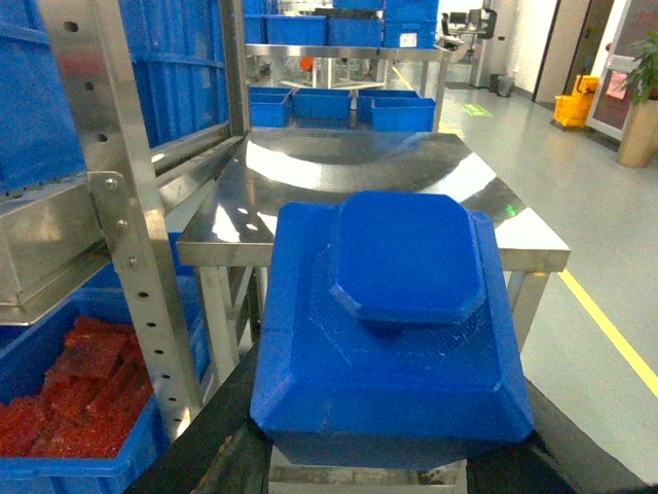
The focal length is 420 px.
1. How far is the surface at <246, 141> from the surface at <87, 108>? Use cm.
60.2
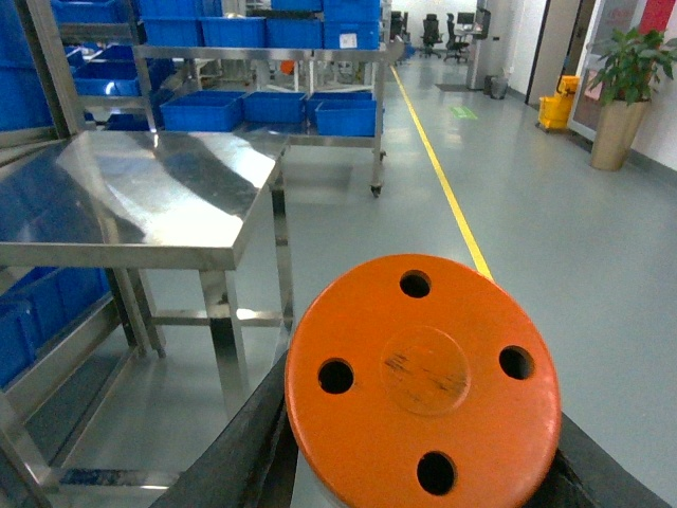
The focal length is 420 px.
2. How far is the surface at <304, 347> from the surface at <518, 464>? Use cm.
3.6
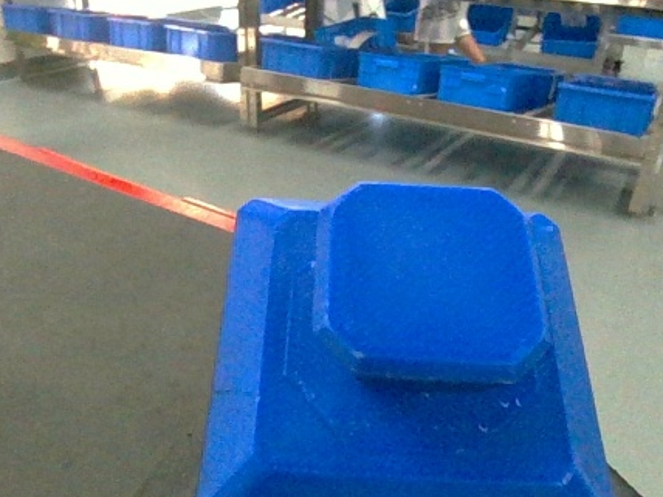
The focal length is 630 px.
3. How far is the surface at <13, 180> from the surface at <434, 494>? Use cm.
76.9
